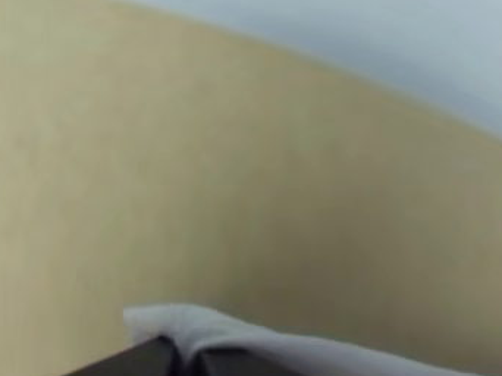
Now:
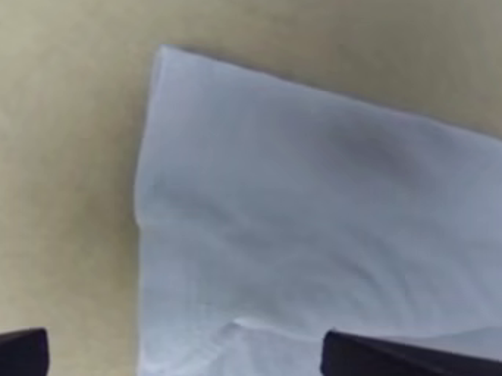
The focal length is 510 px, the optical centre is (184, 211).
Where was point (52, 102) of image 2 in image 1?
[13, 282]
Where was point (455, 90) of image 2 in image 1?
[400, 256]
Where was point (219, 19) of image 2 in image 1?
[169, 208]
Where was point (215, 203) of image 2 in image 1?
out of view
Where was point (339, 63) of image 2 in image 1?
[284, 243]
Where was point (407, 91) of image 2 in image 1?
[351, 264]
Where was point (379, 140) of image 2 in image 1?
[324, 312]
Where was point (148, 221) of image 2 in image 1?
out of view
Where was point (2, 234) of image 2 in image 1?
out of view
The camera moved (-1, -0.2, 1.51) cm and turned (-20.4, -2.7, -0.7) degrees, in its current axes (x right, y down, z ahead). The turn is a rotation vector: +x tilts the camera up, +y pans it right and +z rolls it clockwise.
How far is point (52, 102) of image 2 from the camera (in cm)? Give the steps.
In image 1: (13, 282)
Lens distortion: too large to triangulate
Estimated depth ≈ 17.7 cm
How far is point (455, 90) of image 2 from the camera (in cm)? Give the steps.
In image 1: (400, 256)
Lens distortion: too large to triangulate
Estimated depth ≈ 23.3 cm
